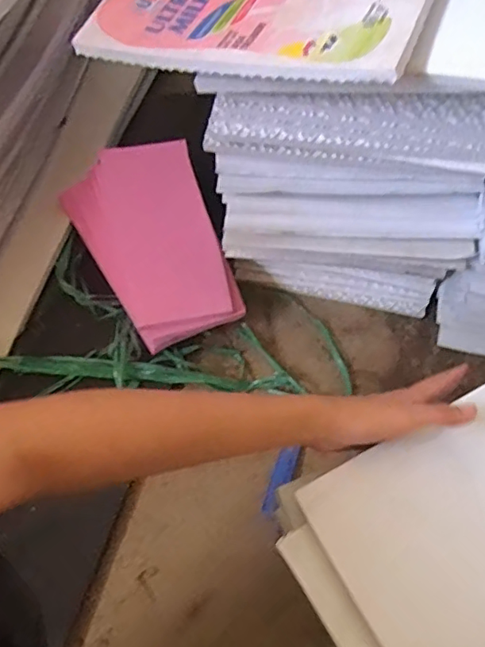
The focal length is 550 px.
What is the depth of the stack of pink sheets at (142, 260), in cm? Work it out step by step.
Edge pixels: (113, 148), (189, 337)
True size ≈ 26.7 cm
Size in the image = sqrt((189 - 113)^2 + (337 - 148)^2) = 204 px
Distance = focal length * true size / size in the image = 550 * 26.7 / 204 = 72.0 cm
